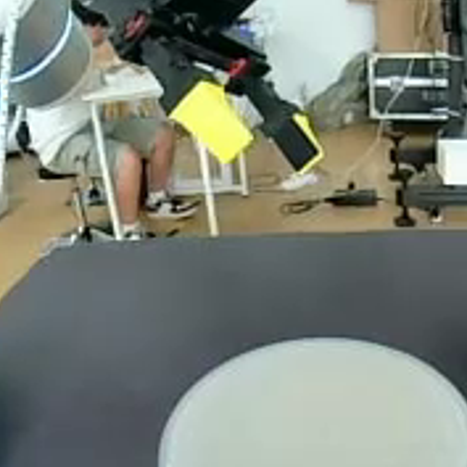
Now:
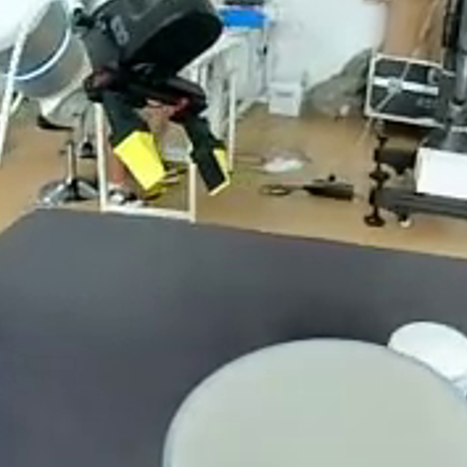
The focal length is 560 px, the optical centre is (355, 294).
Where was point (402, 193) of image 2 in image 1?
[428, 189]
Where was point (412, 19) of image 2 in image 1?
[404, 13]
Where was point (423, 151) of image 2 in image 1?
[442, 143]
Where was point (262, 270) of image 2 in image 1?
[348, 273]
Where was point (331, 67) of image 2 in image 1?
[328, 76]
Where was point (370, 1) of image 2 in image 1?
[356, 3]
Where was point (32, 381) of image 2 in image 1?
[88, 457]
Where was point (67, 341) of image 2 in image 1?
[124, 397]
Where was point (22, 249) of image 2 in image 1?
[45, 293]
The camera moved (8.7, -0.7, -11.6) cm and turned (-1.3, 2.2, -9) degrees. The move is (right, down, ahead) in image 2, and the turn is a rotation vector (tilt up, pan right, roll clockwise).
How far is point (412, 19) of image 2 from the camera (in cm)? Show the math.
Same point in image 1: (404, 13)
Lens distortion: too large to triangulate
Estimated depth: about 355.9 cm
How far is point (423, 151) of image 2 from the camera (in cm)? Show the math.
Same point in image 1: (442, 143)
Lens distortion: too large to triangulate
Estimated depth: about 245.5 cm
